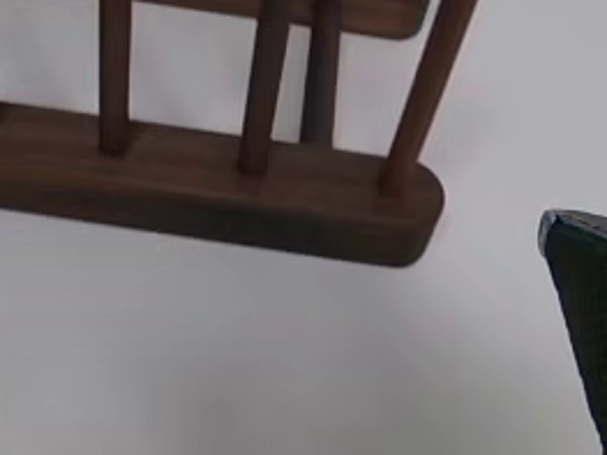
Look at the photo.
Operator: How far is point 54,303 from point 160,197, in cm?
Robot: Best guess: 3.9cm.
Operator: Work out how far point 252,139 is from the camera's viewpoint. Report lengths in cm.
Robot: It's roughly 23.4cm from the lens.
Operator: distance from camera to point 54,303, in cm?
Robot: 22.9cm or so.
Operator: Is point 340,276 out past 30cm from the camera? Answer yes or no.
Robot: No.
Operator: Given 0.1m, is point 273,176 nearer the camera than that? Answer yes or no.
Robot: No.
